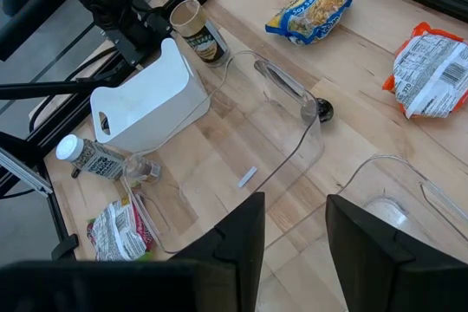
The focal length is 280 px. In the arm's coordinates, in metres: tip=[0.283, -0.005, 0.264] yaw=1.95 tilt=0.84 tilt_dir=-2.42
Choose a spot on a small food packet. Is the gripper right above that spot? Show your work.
Small food packet: at (442, 65)
Going straight down, the gripper lands at: (358, 258)
Error right in the picture ≈ 0.134 m
Error up in the picture ≈ 0.228 m
Picture right, in the arm's axes = (cos(yaw), sin(yaw)) = (cos(1.95), sin(1.95)) = (-0.370, 0.929)
Picture up, in the arm's axes = (-sin(yaw), cos(yaw)) = (-0.929, -0.370)
Move = error right × picture right + error up × picture up = 0.134 × (-0.370, 0.929) + 0.228 × (-0.929, -0.370) = (-0.261, 0.040) m
Target = tip + move = (0.283, -0.005) + (-0.261, 0.040) = (0.022, 0.035) m
Length of the move = √((-0.261)² + 0.040²) = 0.264 m
Lined up (within 0.02 m)? 0.264 ≥ 0.02, so no
